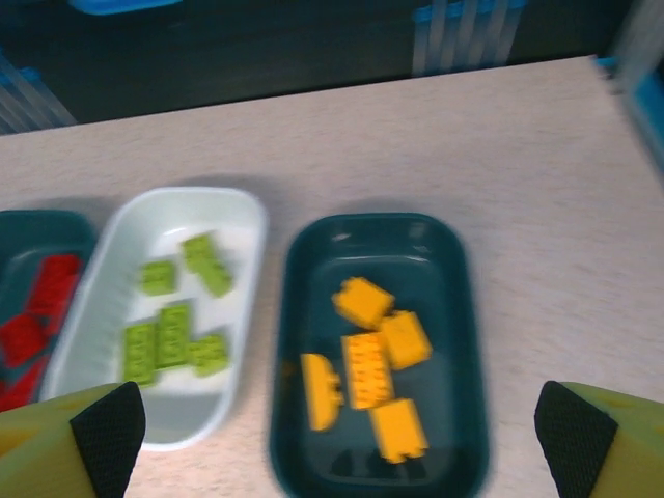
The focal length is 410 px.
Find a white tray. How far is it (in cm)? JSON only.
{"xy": [188, 405], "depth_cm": 37.9}
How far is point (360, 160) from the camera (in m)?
0.498
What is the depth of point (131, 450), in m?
0.089
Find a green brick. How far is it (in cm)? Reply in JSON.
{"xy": [199, 249], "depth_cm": 43.6}
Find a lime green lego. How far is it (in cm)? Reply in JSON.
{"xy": [139, 336], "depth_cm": 40.5}
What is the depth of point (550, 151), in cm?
47.4
